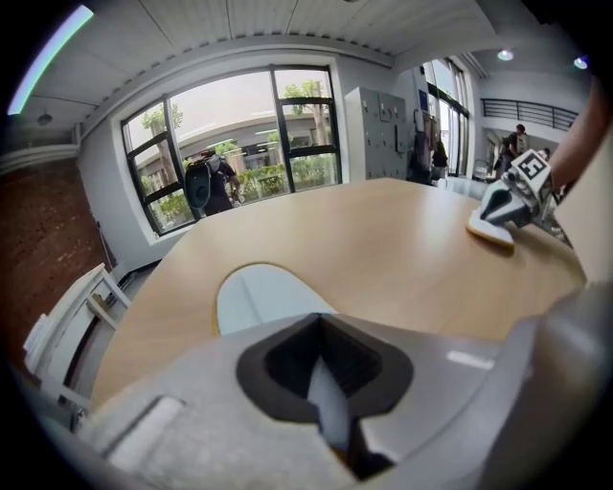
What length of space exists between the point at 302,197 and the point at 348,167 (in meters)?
2.008

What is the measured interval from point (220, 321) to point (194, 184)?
5.386 feet

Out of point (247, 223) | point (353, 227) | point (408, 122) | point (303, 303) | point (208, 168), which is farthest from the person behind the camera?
point (408, 122)

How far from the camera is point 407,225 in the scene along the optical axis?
261 mm

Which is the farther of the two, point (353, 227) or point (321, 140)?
point (321, 140)

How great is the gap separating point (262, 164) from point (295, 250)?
2.304 metres

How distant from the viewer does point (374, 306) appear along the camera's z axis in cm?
13.2

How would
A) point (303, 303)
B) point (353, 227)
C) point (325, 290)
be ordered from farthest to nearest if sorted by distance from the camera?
1. point (353, 227)
2. point (325, 290)
3. point (303, 303)

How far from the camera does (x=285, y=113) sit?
1733 mm

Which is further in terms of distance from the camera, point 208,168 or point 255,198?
point 255,198

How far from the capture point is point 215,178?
1.294m

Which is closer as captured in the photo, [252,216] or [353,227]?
[353,227]

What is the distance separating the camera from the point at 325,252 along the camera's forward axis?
225 millimetres

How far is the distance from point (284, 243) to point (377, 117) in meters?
2.278

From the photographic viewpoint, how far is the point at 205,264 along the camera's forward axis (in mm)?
239

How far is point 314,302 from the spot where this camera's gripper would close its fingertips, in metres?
0.021

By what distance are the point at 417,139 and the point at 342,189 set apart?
9.308 ft

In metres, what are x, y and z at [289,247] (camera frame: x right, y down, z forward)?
(-0.038, 0.010, 0.251)

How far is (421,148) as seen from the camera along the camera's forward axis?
2.002 m

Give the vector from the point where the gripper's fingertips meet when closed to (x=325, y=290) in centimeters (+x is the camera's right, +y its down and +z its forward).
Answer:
(0.8, 0.3, 5.0)

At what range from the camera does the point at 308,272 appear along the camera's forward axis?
0.627ft

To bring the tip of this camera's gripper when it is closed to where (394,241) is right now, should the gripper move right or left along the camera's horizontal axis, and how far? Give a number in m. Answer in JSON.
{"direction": "right", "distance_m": 0.130}

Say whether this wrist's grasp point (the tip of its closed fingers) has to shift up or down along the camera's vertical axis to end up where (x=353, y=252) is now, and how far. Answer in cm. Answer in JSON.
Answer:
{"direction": "up", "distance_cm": 3.8}

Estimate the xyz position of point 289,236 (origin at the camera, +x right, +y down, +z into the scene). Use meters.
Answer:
(-0.043, -0.010, 0.286)

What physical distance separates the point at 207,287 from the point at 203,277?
36mm

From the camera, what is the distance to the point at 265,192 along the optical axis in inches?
88.88

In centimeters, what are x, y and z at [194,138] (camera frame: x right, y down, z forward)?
(-171.1, -152.7, 149.1)
